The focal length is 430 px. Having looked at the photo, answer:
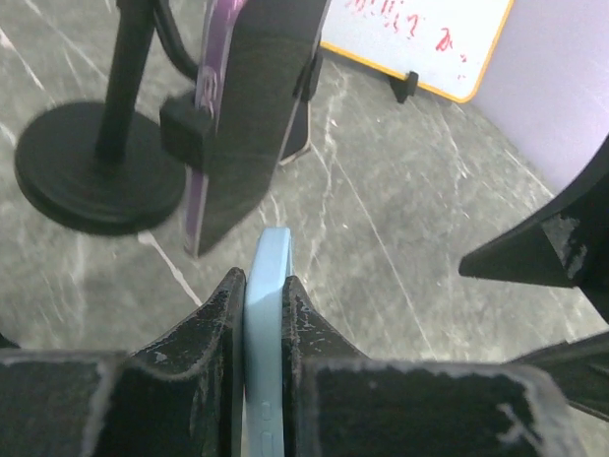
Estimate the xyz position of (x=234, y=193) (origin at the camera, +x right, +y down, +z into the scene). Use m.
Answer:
(-0.036, -0.018, 0.216)

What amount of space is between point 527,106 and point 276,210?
21.35 inches

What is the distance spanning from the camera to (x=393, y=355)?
336 mm

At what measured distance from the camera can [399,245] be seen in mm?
413

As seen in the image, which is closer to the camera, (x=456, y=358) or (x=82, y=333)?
(x=82, y=333)

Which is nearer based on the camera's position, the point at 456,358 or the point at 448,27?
the point at 456,358

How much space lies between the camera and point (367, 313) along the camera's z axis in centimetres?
34.6

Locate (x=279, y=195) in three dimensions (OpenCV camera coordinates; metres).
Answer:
(-0.022, -0.029, 0.371)

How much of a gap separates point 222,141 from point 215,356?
11.0 centimetres

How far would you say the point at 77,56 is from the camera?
0.34m

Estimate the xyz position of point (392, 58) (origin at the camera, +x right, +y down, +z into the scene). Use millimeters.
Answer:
(112, -217, 550)

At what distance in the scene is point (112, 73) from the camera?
0.769 ft

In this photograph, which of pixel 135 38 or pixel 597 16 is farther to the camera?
pixel 597 16

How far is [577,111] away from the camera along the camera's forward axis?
661 mm

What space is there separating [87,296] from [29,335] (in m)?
0.04

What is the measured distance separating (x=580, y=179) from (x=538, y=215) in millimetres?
31

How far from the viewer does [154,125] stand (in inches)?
12.93

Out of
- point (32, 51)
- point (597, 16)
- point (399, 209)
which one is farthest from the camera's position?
point (597, 16)

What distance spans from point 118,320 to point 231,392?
188mm

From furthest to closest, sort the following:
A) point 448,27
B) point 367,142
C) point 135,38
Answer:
point 448,27, point 367,142, point 135,38

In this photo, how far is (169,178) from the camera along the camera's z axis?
30.5 cm

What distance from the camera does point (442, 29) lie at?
56.1cm

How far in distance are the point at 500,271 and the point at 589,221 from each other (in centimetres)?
5.8
